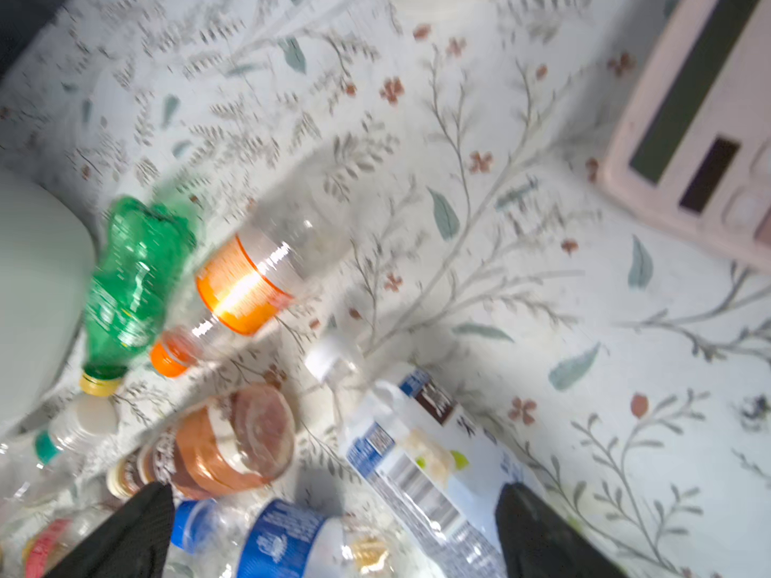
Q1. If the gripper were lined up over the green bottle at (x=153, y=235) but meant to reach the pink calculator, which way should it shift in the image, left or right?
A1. right

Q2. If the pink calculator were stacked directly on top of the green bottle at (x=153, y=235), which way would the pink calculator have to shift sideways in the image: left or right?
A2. left

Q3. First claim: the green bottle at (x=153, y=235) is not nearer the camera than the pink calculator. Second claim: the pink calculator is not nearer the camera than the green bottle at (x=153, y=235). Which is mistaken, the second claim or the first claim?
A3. the second claim

